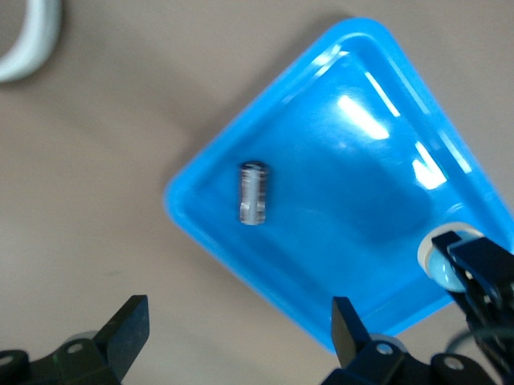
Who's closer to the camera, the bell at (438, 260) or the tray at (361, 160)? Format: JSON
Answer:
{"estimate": "bell"}
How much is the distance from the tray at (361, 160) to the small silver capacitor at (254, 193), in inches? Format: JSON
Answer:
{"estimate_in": 4.6}
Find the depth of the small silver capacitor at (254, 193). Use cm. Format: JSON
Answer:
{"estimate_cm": 30.9}
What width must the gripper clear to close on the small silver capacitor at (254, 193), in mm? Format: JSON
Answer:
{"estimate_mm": 27}
